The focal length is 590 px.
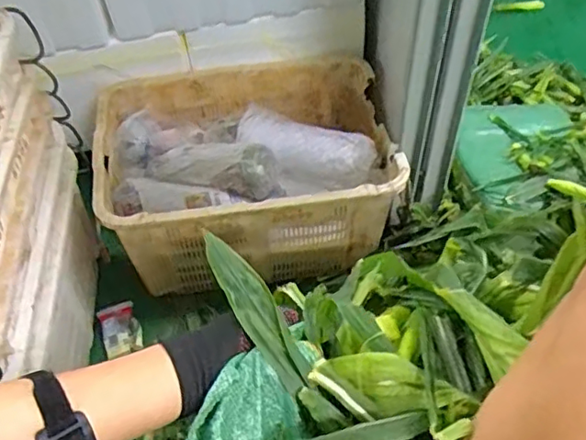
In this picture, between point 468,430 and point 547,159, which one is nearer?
point 468,430

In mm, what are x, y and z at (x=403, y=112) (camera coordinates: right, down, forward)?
(236, -229, 1287)

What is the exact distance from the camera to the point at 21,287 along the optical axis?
1002 millimetres

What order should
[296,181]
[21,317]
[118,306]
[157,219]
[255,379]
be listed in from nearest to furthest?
1. [255,379]
2. [21,317]
3. [157,219]
4. [296,181]
5. [118,306]

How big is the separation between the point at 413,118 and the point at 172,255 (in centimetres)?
62.4

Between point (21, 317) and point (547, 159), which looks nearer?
point (21, 317)

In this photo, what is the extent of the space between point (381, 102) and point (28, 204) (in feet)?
2.649

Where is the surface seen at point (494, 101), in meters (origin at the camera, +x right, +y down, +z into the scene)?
(0.564, -0.331, 1.696)

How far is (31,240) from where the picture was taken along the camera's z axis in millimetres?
1083

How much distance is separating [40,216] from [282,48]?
679 millimetres

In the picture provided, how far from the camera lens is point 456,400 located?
44.0cm

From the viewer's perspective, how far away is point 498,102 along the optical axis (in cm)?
169.7

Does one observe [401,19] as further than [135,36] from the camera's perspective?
No

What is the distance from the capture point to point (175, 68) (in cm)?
146.6

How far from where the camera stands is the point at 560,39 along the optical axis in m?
2.177

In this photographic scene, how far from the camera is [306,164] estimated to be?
1332 mm

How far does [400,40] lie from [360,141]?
228mm

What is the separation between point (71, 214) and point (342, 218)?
586 mm

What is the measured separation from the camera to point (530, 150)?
57.90 inches

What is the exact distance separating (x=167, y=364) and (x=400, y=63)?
3.301 feet

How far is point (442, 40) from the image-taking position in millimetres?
1141

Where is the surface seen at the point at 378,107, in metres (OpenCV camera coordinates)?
(0.201, -0.265, 1.415)

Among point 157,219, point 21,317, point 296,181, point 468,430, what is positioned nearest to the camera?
point 468,430
